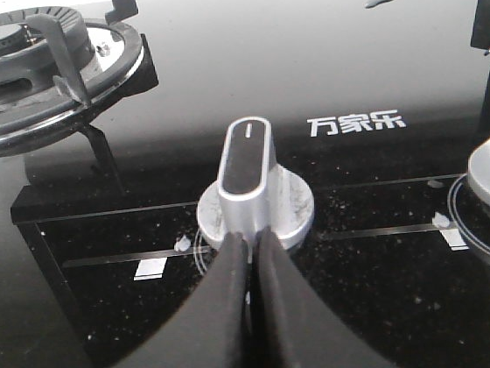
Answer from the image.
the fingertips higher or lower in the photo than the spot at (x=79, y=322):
higher
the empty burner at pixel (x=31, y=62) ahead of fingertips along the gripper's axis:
18.7 cm
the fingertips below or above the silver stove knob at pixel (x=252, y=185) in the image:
below
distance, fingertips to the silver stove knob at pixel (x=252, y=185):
2.2 cm
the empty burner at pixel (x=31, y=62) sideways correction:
left 13.9 cm
